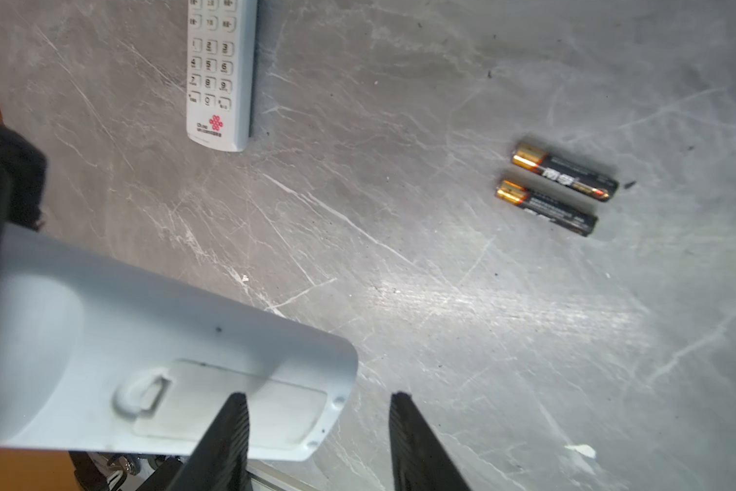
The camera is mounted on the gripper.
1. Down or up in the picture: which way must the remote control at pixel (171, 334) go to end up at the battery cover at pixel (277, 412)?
Down
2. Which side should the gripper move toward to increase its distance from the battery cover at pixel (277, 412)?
Right
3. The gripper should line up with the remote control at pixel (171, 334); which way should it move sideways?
Left
